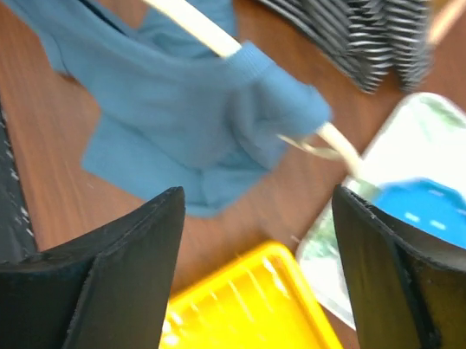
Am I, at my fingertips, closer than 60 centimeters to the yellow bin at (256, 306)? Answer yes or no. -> Yes.
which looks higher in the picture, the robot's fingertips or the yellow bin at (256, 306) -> The robot's fingertips.
